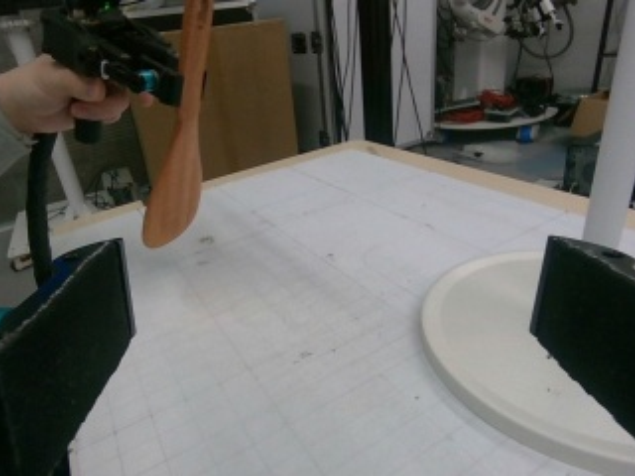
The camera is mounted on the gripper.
<question>Which is nearest the camera out of the spatula at x=181, y=139 and point x=108, y=286?</question>
<answer>point x=108, y=286</answer>
<question>Which is nearest the camera out of point x=185, y=62 and point x=507, y=88?</question>
<answer>point x=185, y=62</answer>
<question>Which is nearest the camera out of point x=110, y=443 and point x=104, y=310?</question>
<answer>point x=104, y=310</answer>
<question>Which is nearest the camera out of point x=131, y=399 and point x=4, y=102?</question>
<answer>point x=131, y=399</answer>
<question>What's the straight distance from the spatula at x=181, y=139 over to point x=185, y=62 (metres)? Roughly is fine. Just the number.</question>
<answer>0.06</answer>
